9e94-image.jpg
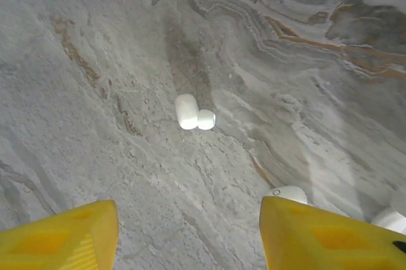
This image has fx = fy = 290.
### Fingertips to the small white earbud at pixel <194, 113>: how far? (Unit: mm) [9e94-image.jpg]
~82 mm

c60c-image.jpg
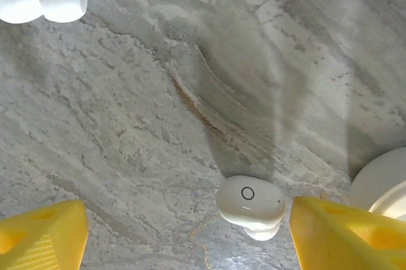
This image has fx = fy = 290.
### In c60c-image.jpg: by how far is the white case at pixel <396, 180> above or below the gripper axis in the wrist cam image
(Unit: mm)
up 14 mm

